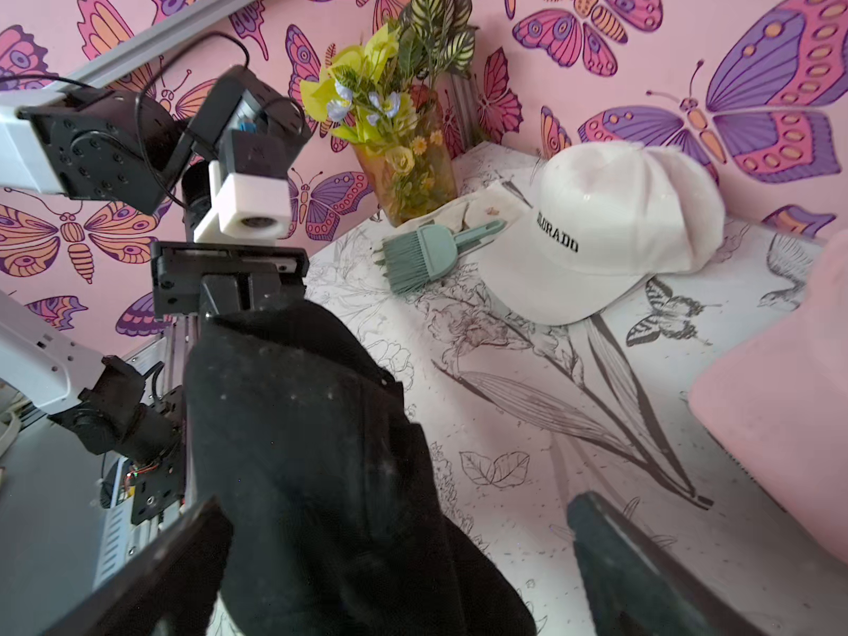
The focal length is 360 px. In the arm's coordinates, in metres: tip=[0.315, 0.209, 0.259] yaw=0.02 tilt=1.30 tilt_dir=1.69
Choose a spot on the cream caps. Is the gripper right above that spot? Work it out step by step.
Cream caps: at (602, 232)
Spot straight below the gripper: below the picture
Error right in the picture: about 0.162 m
Error up in the picture: about 0.287 m
Picture right, in the arm's axes = (cos(yaw), sin(yaw)) = (cos(0.02), sin(0.02)) = (1.000, 0.020)
Picture up, in the arm's axes = (-sin(yaw), cos(yaw)) = (-0.020, 1.000)
Move = error right * picture right + error up * picture up = 0.162 * (1.000, 0.020) + 0.287 * (-0.020, 1.000) = (0.156, 0.290) m
New position = tip + move = (0.315, 0.209) + (0.156, 0.290) = (0.471, 0.499) m
Length of the move = sqrt(0.156^2 + 0.290^2) = 0.329 m
Lined up (within 0.02 m)? 0.329 >= 0.02, so no
